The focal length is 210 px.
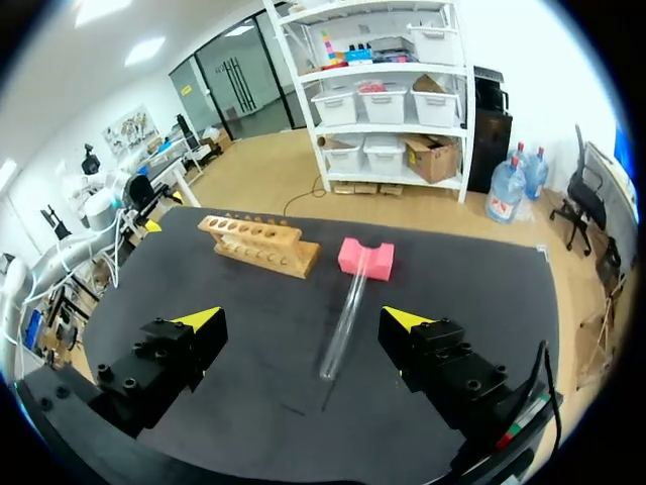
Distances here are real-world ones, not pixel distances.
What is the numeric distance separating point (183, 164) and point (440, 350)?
448.6 centimetres

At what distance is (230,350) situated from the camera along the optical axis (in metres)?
0.293

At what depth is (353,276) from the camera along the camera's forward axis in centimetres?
33.3

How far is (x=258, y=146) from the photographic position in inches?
127.87

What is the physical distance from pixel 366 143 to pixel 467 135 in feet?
2.468

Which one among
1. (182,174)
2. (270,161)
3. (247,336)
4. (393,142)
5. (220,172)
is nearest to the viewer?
(247,336)

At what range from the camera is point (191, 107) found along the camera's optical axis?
3703mm

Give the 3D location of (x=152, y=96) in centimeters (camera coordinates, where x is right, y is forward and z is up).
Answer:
(-346.8, 299.5, 308.4)

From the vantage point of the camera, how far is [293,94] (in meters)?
2.908

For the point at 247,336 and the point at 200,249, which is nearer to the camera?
the point at 247,336

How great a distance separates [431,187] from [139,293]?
189.9 centimetres

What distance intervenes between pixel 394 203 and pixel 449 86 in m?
1.105

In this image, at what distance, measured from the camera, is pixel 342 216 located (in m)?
1.577

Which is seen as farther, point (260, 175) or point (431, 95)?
point (260, 175)

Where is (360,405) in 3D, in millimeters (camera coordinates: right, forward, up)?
(64, 197, -212)

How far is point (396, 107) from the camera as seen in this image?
106.5cm

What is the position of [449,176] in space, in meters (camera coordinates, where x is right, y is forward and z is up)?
(1.046, 1.299, 0.441)

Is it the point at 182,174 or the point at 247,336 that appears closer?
the point at 247,336

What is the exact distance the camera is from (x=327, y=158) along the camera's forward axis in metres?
1.607

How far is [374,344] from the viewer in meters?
0.252

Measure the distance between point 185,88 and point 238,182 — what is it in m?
3.375

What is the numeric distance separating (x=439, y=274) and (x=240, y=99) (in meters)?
4.211

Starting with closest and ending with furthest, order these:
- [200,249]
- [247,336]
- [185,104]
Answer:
[247,336]
[200,249]
[185,104]
